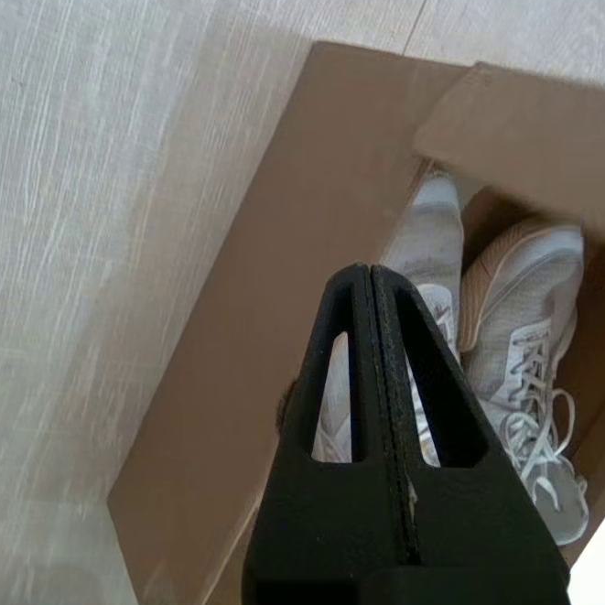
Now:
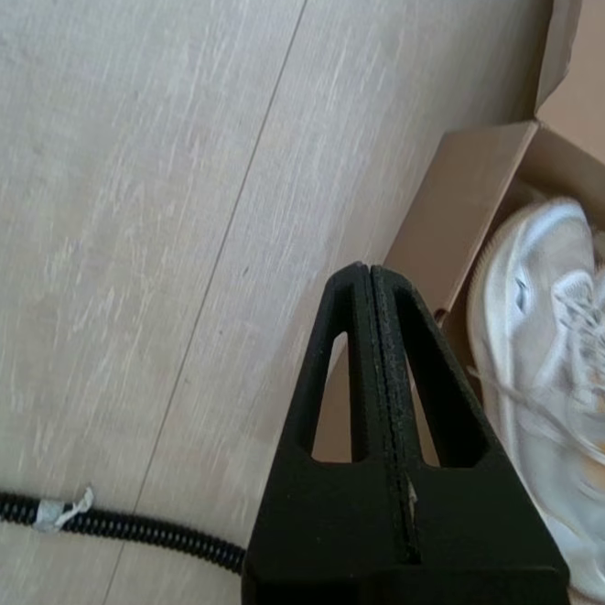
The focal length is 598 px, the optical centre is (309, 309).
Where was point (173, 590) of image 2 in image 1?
out of view
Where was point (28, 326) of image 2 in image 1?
out of view
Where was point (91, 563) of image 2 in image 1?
out of view
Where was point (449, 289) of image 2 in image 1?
hidden
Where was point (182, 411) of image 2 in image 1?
out of view
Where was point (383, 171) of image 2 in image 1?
[217, 98]
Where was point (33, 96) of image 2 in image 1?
out of view
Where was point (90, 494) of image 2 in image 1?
out of view
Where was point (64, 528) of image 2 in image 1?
out of view
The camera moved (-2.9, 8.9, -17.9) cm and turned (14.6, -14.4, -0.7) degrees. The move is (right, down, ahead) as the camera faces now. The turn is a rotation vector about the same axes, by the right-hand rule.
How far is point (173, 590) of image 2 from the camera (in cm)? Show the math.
Same point in image 1: out of view, so can't triangulate
Estimated depth ≈ 53.5 cm
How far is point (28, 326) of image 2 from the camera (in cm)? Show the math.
Same point in image 1: out of view, so can't triangulate
Estimated depth ≈ 46.5 cm
